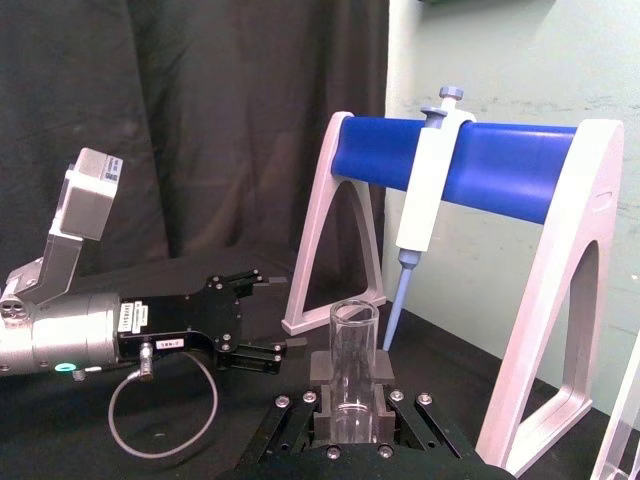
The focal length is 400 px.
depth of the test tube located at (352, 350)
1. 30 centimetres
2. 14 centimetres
2.
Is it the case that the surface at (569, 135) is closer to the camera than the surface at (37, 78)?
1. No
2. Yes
2.
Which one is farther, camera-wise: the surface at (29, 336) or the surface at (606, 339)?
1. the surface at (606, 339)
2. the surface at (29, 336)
1.
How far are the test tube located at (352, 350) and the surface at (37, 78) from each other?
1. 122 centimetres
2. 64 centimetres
2.
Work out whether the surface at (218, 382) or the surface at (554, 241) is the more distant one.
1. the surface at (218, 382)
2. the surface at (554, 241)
1.
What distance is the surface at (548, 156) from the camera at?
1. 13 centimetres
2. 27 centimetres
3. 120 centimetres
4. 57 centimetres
2.
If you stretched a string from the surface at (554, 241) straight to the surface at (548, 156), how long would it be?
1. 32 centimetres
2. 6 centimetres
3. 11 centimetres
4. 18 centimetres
2.
